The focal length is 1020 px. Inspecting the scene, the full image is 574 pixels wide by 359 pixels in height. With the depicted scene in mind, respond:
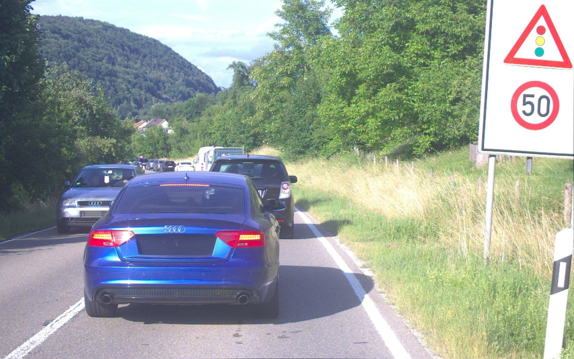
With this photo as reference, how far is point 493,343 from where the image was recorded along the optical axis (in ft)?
26.5

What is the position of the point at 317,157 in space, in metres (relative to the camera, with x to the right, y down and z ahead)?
(2.23, -1.23, 70.41)

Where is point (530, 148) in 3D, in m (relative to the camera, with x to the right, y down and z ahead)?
(2.84, -0.31, 11.85)

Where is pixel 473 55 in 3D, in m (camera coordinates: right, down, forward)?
(9.14, -5.81, 49.73)

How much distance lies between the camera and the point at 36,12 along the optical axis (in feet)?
72.8

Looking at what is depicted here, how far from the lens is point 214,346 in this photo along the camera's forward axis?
8452 mm

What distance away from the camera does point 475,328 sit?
28.0 feet

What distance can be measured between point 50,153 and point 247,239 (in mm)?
20059

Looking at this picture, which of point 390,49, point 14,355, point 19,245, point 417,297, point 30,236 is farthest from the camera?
point 390,49

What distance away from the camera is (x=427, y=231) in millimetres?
19603

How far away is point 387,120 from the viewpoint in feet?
154

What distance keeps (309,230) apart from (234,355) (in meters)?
14.3

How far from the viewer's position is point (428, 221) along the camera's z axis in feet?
66.3

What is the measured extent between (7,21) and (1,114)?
2.52 m

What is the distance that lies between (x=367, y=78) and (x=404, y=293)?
1497 inches

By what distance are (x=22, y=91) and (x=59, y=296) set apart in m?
12.4

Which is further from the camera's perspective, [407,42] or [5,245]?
[407,42]

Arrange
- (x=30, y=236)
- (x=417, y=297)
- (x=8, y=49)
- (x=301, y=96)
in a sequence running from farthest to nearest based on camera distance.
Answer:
(x=301, y=96) > (x=8, y=49) > (x=30, y=236) > (x=417, y=297)

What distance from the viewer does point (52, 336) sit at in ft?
28.6

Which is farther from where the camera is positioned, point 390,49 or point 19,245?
point 390,49

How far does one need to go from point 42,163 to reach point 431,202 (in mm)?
10410

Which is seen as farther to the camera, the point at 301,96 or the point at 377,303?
the point at 301,96

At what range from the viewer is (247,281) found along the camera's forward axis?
8775mm
